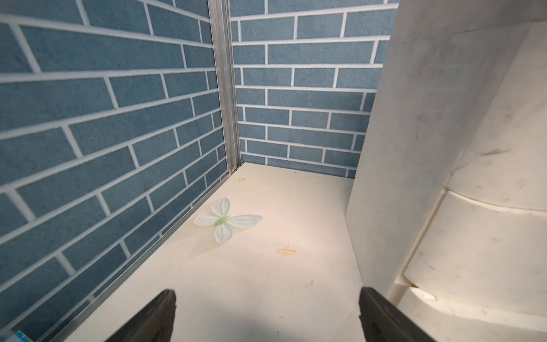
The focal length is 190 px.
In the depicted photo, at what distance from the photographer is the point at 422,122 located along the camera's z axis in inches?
5.66

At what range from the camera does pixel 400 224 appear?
163 mm

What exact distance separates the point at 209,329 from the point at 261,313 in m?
0.056

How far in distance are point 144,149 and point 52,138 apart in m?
0.109

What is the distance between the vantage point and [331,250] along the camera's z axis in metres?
0.284

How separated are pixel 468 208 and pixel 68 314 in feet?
1.393

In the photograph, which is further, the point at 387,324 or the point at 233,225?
the point at 233,225

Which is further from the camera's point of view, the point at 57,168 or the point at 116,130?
the point at 116,130

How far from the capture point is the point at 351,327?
0.651 feet

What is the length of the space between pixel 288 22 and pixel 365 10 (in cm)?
13.8

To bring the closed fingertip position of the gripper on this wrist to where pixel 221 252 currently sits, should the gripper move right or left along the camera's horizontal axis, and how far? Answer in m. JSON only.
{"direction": "left", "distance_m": 0.067}

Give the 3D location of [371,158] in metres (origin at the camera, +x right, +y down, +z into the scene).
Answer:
(0.130, -0.029, 0.238)

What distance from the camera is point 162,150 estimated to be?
0.339 m

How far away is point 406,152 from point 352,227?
0.163m

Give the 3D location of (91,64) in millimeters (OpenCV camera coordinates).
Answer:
(-205, -131, 225)

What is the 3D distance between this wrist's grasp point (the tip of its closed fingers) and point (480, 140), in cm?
13.2

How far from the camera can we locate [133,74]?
271mm

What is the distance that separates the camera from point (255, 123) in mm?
504

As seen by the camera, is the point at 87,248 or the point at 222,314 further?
the point at 87,248

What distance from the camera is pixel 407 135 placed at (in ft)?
0.534

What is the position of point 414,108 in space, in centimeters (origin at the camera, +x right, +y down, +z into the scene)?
(12.0, -5.7, 15.5)

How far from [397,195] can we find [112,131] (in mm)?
344

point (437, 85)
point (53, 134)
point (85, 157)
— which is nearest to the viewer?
point (437, 85)

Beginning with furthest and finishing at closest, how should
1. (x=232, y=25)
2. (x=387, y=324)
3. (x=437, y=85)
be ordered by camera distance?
(x=232, y=25)
(x=437, y=85)
(x=387, y=324)

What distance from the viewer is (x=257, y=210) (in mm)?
366

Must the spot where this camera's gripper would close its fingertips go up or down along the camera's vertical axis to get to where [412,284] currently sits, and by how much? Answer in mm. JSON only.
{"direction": "down", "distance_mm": 24}

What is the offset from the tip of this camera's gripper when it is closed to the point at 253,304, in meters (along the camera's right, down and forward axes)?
(-0.016, 0.080, 0.126)
